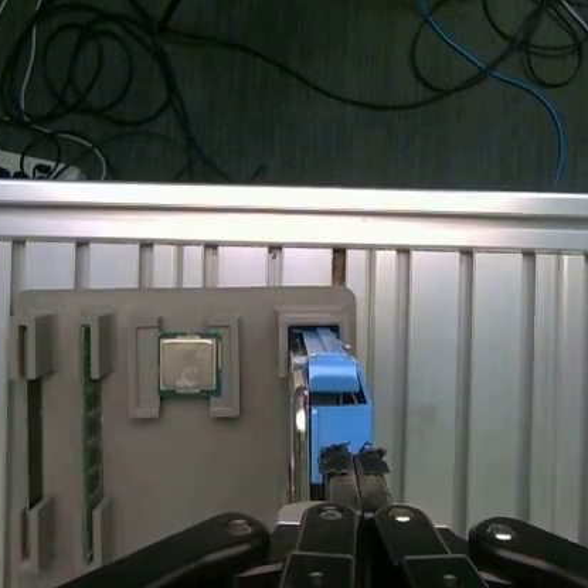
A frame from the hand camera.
**Question:** Teleop here, how wide is the processor chip so I can set the jaws, in cm? Answer in a sentence.
**Answer:** The processor chip has a width of 3.5 centimeters.

**Question:** Depth to the processor chip, please. Measure in cm. Answer in a sentence.
**Answer:** Relative to the camera, the processor chip sits at a depth of 32.5 centimeters.

